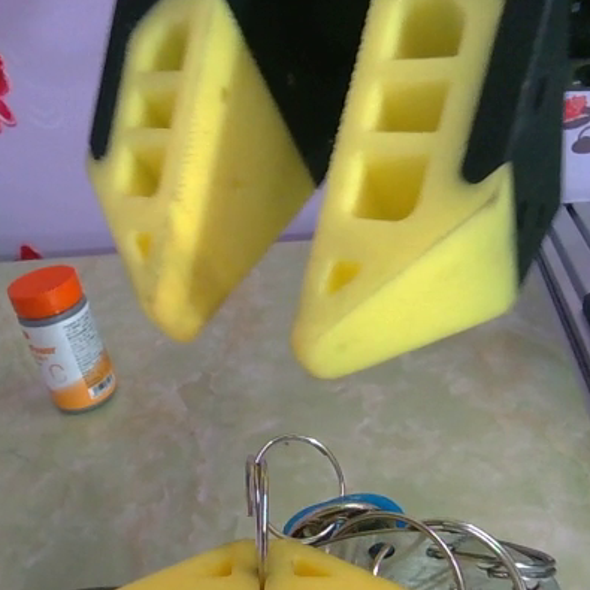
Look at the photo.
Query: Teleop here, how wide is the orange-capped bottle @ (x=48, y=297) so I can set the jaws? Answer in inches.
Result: About 2.1 inches across.
